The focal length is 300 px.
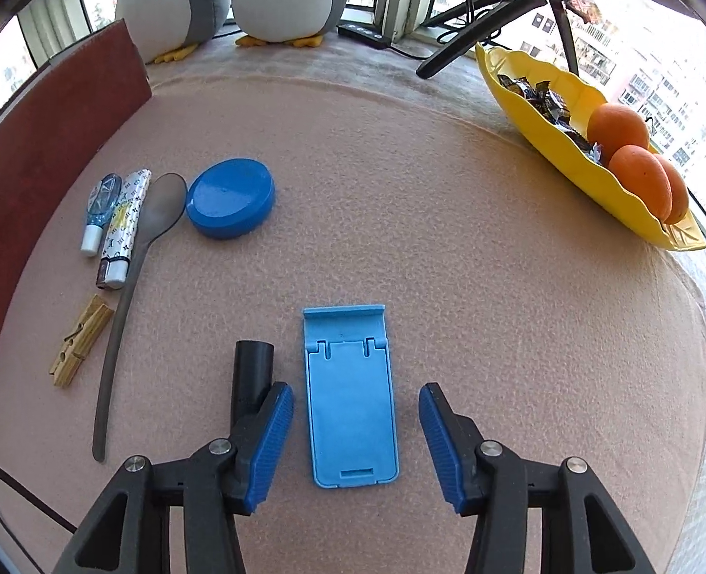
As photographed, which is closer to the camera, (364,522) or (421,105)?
(364,522)

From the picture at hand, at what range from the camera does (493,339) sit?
0.451 ft

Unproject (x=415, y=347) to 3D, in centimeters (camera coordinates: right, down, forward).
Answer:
(2.9, 2.7, 13.3)

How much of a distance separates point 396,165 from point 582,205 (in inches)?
6.29

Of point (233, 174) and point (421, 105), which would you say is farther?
point (421, 105)

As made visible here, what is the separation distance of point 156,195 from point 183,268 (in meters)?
0.063

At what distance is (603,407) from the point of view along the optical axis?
126 mm

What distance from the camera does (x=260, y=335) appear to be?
5.12 inches

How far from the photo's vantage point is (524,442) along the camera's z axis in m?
0.118

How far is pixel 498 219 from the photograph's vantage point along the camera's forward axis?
0.550ft

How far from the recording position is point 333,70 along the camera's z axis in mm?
225

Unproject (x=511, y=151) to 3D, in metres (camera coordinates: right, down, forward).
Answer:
(0.125, -0.110, 0.198)

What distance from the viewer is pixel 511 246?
0.160 meters

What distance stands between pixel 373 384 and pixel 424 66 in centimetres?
27.8

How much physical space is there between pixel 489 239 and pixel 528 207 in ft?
0.166

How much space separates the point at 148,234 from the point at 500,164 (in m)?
0.237

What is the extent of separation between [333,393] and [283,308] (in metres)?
0.045

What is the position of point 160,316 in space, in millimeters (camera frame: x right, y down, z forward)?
(-97, 13, 129)

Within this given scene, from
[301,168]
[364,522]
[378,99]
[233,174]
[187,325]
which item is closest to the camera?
[364,522]

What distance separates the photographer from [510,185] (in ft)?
0.596

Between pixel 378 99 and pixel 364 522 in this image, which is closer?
pixel 364 522

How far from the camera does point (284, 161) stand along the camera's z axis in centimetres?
17.1

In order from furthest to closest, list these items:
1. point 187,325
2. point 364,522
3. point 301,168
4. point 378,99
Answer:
point 378,99
point 301,168
point 187,325
point 364,522
